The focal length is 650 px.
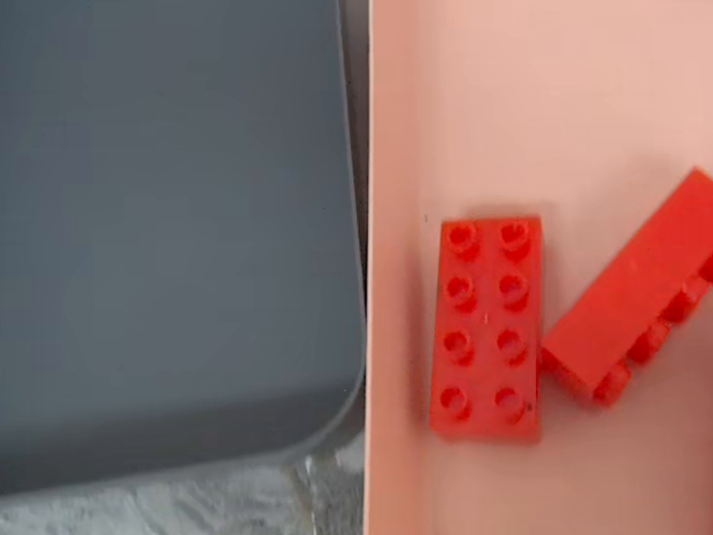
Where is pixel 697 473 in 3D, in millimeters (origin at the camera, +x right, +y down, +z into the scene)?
(101, 57, 175)

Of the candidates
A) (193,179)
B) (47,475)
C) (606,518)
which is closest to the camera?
(606,518)

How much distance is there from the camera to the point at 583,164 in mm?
223

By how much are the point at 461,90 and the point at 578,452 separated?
13.0 centimetres

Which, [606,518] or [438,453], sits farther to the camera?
[438,453]

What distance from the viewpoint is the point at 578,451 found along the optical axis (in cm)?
18.7

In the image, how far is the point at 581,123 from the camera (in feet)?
0.75

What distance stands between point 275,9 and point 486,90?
0.315 feet

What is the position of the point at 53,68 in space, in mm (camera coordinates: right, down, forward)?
(-123, -74, 311)

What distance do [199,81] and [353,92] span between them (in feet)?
0.26

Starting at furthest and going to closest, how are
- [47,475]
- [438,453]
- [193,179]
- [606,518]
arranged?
1. [193,179]
2. [47,475]
3. [438,453]
4. [606,518]

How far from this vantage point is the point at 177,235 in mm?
260

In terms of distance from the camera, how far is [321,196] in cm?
24.8

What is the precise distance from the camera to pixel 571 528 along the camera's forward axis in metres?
0.18

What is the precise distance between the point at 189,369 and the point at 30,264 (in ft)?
0.27

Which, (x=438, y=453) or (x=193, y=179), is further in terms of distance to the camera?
(x=193, y=179)

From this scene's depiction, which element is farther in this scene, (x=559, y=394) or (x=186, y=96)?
(x=186, y=96)

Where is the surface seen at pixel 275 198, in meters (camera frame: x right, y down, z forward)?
(-0.028, -0.021, 0.254)

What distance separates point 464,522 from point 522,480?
2.2cm

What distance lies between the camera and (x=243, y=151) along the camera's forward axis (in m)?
0.27

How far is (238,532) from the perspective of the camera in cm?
21.1

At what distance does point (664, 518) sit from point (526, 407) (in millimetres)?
53

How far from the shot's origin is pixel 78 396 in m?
0.24
